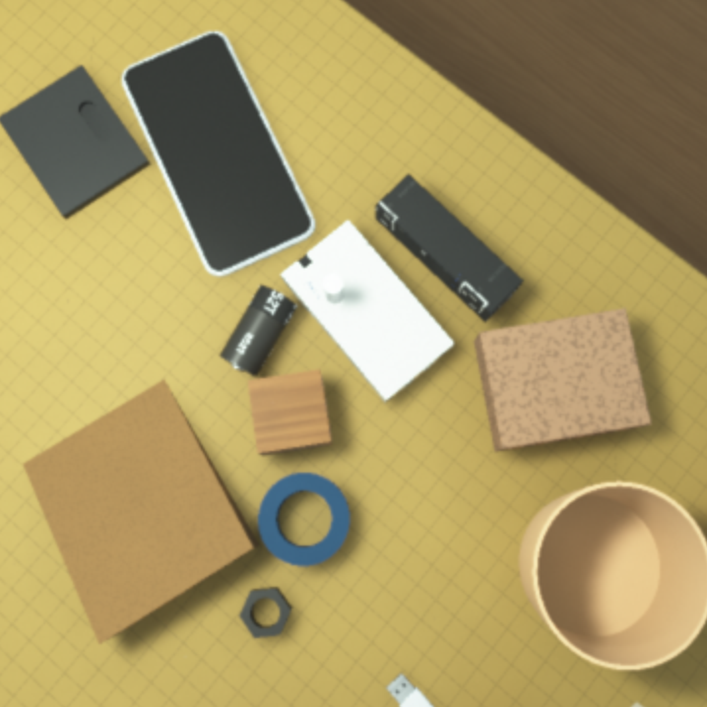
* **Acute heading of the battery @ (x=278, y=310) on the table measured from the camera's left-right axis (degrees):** 61
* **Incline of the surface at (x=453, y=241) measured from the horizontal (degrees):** 0
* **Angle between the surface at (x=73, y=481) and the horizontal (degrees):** 17
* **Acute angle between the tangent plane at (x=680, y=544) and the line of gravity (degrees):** 3
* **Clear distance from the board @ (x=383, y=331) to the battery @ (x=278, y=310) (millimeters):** 4
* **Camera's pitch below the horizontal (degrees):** 82
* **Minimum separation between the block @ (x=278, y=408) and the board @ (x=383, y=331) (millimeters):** 19
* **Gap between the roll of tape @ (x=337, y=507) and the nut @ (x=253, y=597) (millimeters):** 16
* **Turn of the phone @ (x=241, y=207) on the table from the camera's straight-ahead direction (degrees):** 21
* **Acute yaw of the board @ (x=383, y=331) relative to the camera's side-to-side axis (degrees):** 50
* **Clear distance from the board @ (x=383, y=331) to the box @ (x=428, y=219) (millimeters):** 16
